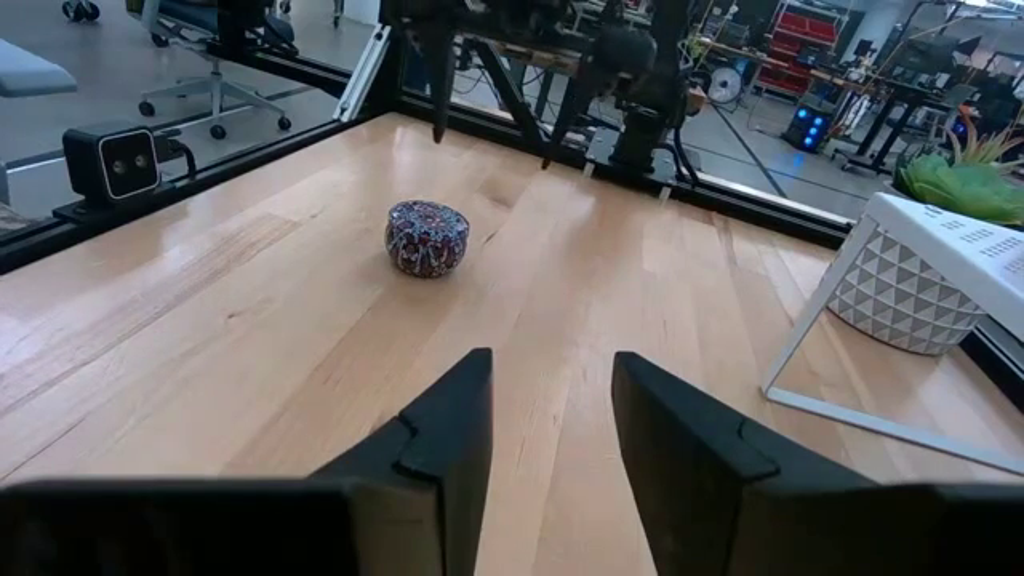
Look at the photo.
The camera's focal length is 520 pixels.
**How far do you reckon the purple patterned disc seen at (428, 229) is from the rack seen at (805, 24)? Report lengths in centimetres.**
455.9 centimetres

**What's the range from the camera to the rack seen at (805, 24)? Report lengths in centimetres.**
383.9 centimetres

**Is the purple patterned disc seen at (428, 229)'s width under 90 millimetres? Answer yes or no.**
yes

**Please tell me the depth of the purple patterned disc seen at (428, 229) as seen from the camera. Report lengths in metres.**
0.372 metres

